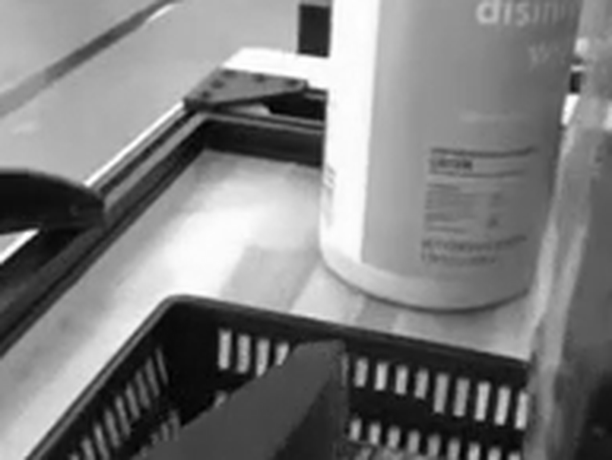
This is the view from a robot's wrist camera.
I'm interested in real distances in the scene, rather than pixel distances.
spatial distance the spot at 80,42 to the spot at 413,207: 3.073 meters
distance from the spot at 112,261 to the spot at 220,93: 0.170 meters
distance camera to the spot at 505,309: 0.458 meters
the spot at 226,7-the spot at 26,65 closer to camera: the spot at 26,65
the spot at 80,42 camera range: 3.360 meters
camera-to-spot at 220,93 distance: 0.623 meters
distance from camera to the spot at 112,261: 0.487 meters
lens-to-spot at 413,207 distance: 0.435 meters
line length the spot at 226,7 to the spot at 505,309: 3.450 meters
